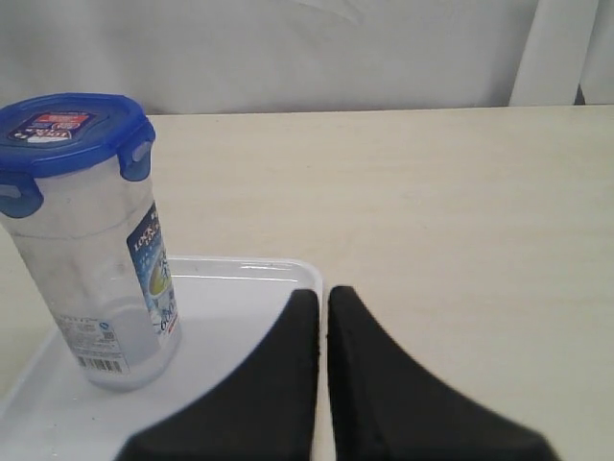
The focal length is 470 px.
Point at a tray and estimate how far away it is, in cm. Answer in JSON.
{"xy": [230, 317], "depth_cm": 36.4}
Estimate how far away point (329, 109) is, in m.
0.740
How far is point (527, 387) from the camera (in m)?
0.310
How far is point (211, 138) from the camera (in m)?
0.634
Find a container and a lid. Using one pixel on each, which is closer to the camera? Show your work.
Container: pixel (106, 279), depth ~ 24.1 cm
Lid: pixel (70, 132), depth ~ 21.1 cm
Comparison: 21.1 < 24.1
Answer: lid
